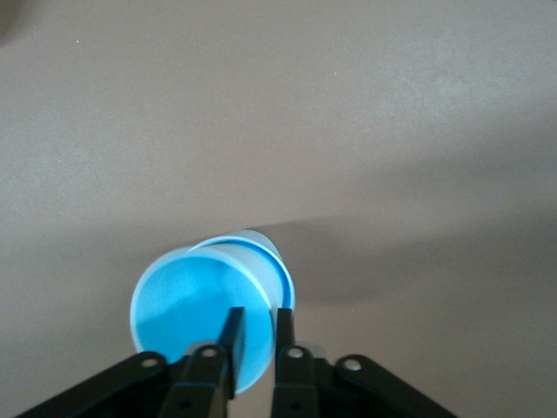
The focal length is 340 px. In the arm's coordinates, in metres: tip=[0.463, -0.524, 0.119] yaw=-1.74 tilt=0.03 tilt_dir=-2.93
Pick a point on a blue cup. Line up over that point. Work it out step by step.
Blue cup: at (186, 292)
Spot straight below the gripper: (261, 324)
Gap right in the picture ≈ -0.045 m
Gap up in the picture ≈ 0.012 m
Picture right, in the arm's axes = (cos(yaw), sin(yaw)) = (cos(-1.74), sin(-1.74)) = (-0.168, -0.986)
Picture up, in the arm's axes = (-sin(yaw), cos(yaw)) = (0.986, -0.168)
Move = gap right · picture right + gap up · picture up = -0.045 · (-0.168, -0.986) + 0.012 · (0.986, -0.168) = (0.019, 0.042) m
New position = tip + move = (0.463, -0.524) + (0.019, 0.042) = (0.482, -0.482) m
Distance to move = √(0.019² + 0.042²) = 0.046 m
Lined up already (within 0.02 m)? 0.046 ≥ 0.02, so no
